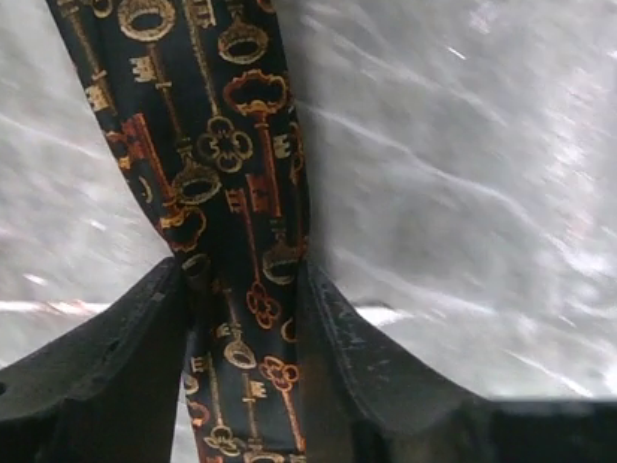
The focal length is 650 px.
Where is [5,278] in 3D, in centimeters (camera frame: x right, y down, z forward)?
(-7.7, 1.2, 16.0)

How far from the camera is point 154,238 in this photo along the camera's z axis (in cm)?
15.1

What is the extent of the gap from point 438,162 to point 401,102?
0.02 m

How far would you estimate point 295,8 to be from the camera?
0.12m

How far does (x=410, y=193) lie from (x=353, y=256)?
0.067 ft

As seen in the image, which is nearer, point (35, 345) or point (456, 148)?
point (456, 148)

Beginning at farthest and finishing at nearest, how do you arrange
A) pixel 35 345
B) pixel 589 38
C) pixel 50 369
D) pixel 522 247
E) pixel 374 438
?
pixel 35 345, pixel 522 247, pixel 589 38, pixel 50 369, pixel 374 438

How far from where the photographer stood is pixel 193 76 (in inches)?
4.99

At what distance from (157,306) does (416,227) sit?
2.49 inches

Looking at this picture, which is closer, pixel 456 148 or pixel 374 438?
pixel 374 438

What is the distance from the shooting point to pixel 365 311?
0.517 feet

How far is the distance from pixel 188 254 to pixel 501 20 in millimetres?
82

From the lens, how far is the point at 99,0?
12.1 cm

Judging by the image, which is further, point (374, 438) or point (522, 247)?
point (522, 247)

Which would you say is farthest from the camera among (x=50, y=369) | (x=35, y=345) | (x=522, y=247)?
(x=35, y=345)

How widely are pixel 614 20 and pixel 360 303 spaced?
0.264ft

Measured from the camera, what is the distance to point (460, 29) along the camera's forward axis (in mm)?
123

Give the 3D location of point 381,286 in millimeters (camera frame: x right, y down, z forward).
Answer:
(17, 13, 154)

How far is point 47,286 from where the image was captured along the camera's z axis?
160mm

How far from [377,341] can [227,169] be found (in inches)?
2.20

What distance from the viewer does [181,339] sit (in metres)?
0.13

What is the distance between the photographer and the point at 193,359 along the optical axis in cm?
15.9

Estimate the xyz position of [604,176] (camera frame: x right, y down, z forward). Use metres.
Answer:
(0.061, -0.011, 0.137)
